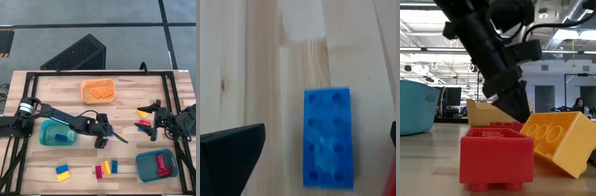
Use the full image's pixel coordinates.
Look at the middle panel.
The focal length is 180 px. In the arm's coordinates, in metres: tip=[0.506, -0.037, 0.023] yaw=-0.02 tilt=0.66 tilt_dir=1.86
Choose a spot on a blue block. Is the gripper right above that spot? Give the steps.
Blue block: at (327, 135)
Spot straight below the gripper: (329, 130)
Offset right in the image: about -0.001 m
Offset up in the image: about -0.003 m
Image right, in the arm's axes = (cos(yaw), sin(yaw)) = (cos(-0.02), sin(-0.02)) = (1.000, -0.020)
Image up, in the arm's axes = (-sin(yaw), cos(yaw)) = (0.020, 1.000)
Move = offset right * image right + offset up * image up = -0.001 * (1.000, -0.020) + (-0.003) * (0.020, 1.000) = (-0.001, -0.003) m
Target = tip + move = (0.506, -0.037) + (-0.001, -0.003) = (0.505, -0.040) m
Length of the move = sqrt((-0.001)^2 + (-0.003)^2) = 0.003 m
Lined up (within 0.02 m)? 0.003 < 0.02, so yes
